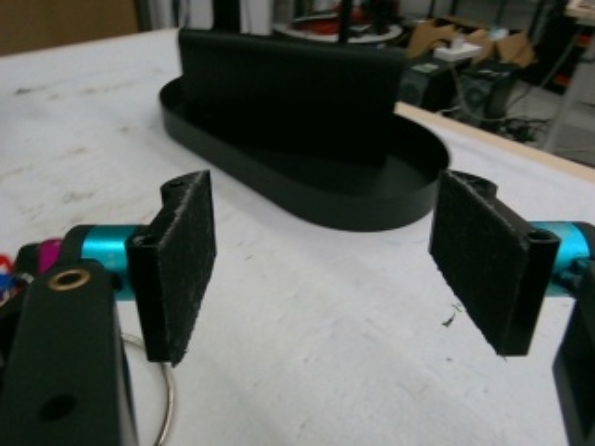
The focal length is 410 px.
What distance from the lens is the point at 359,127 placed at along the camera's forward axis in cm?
33.8

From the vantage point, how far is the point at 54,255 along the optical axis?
23.6cm

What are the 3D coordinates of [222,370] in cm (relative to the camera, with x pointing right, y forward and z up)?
(-3.7, 19.5, -7.2)

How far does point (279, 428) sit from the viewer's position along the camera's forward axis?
0.576 ft

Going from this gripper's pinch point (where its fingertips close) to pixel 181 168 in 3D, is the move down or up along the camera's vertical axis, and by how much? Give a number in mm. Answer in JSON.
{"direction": "up", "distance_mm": 53}

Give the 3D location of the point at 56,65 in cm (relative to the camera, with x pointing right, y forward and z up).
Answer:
(-32.1, 53.0, 21.0)

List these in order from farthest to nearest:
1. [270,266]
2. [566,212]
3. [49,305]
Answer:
[566,212] → [270,266] → [49,305]

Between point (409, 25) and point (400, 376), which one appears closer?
point (400, 376)

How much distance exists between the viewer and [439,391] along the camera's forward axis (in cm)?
19.3

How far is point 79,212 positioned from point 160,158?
8.9 centimetres

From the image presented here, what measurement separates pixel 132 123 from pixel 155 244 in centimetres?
37.3

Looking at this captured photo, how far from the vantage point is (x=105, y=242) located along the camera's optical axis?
0.275ft

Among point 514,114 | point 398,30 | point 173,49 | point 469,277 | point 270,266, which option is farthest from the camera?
point 398,30

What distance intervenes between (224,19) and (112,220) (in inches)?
53.60

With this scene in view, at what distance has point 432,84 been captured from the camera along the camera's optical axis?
1528mm

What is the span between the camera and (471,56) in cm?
167.2

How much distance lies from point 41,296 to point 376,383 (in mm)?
166

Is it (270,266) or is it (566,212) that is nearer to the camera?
(270,266)

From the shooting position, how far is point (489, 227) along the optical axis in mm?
86

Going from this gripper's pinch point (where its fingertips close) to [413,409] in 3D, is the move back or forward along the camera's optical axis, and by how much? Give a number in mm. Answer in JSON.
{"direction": "forward", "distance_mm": 73}

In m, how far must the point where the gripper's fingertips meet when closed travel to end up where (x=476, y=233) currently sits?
0.040

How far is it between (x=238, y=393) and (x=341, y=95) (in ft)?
0.780

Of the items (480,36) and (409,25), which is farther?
(409,25)

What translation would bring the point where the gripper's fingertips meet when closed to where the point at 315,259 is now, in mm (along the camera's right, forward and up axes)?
(4, 148, -17)

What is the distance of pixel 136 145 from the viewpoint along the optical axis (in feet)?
1.208

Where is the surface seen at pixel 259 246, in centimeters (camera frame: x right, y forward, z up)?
(-2.5, 26.9, -1.5)
